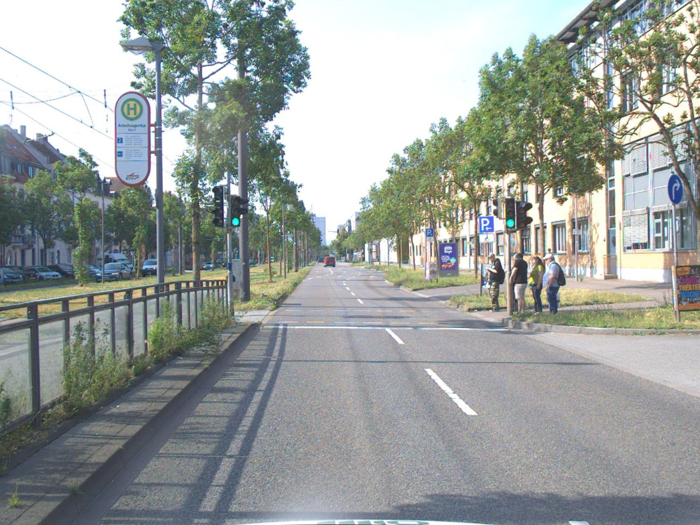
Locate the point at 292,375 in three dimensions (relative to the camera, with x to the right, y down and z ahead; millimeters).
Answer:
(-787, 1466, 9616)

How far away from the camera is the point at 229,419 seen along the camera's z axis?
693 cm

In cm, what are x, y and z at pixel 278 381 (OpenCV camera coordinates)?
(-92, 147, 915)

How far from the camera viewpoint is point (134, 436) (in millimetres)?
5705

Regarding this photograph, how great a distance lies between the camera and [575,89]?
1638 cm

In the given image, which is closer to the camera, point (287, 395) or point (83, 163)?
point (287, 395)

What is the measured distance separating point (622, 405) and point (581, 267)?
119ft

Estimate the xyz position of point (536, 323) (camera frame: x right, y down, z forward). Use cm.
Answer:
(425, 133, 1620)

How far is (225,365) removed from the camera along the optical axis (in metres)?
10.5

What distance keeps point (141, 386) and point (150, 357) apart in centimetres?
85

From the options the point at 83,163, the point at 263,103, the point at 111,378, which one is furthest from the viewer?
the point at 83,163

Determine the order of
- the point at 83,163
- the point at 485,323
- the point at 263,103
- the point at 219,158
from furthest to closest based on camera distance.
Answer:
the point at 83,163 > the point at 219,158 > the point at 485,323 > the point at 263,103

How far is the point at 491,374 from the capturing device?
9.84m

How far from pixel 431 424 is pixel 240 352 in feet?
18.9

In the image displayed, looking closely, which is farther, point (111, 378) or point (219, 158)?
point (219, 158)

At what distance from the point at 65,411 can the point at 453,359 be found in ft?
22.0

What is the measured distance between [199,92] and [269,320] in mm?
5761

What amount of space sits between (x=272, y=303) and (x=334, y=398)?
15342 millimetres

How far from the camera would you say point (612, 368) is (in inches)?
415

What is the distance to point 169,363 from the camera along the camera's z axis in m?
9.34

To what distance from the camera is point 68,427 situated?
225 inches

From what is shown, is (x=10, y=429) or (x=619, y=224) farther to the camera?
(x=619, y=224)

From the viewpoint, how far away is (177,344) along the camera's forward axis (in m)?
9.76
